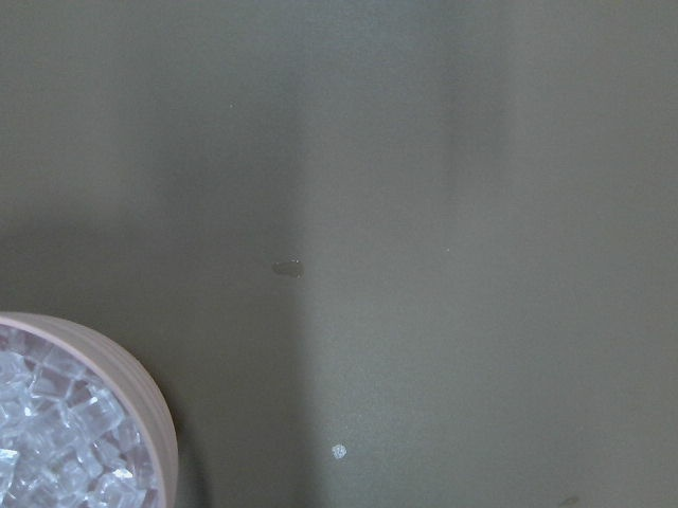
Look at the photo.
depth to the point at <538, 164>: 32.8 cm
distance camera to the point at <339, 300>: 34.1 cm
the point at <64, 283> depth (from camera): 34.7 cm
